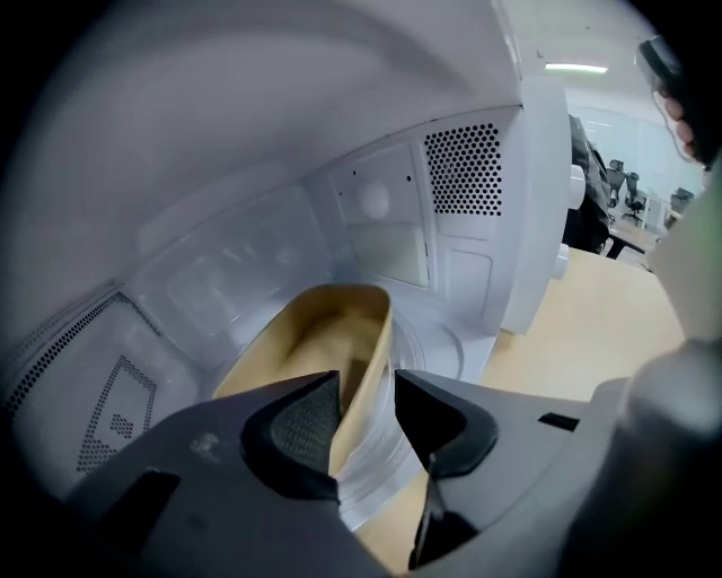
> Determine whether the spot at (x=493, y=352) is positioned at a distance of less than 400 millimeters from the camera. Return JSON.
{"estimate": true}
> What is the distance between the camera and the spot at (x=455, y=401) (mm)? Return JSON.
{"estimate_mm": 53}
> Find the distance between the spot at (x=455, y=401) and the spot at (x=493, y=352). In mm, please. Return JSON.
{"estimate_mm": 172}
